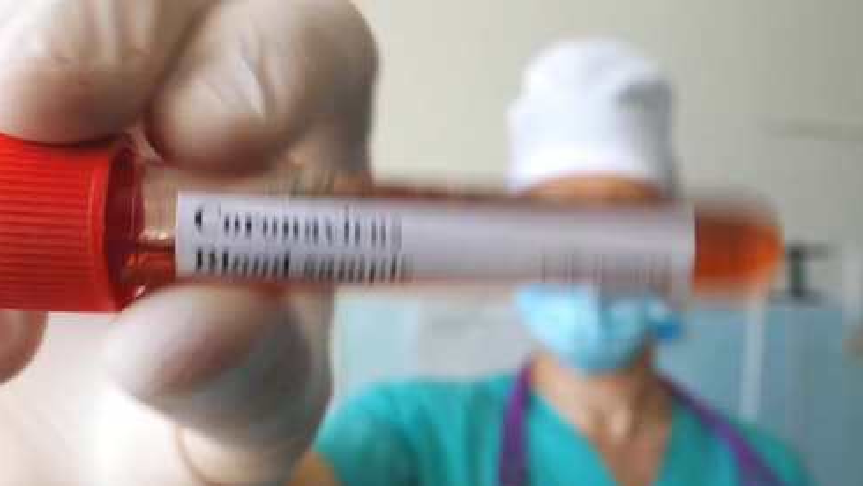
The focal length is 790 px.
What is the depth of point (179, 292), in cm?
37.3
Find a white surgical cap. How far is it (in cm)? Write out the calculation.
Location: (592, 115)
Opposite edges: (509, 122), (669, 110)
Size in pixels = sqrt((669 - 509)**2 + (122 - 110)**2) = 160 px
True size ~ 16.8 cm
Distance from the camera = focal length * true size / size in pixels = 790 * 16.8 / 160 = 83.0 cm
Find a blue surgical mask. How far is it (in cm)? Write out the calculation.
Location: (593, 324)
Opposite edges: (519, 313), (680, 333)
Size in pixels = sqrt((680 - 519)**2 + (333 - 313)**2) = 162 px
True size ~ 15.4 cm
Distance from the camera = focal length * true size / size in pixels = 790 * 15.4 / 162 = 75.1 cm
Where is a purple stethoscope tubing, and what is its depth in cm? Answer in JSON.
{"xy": [699, 409], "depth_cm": 87.6}
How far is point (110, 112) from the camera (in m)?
0.357
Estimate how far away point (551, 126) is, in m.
0.823
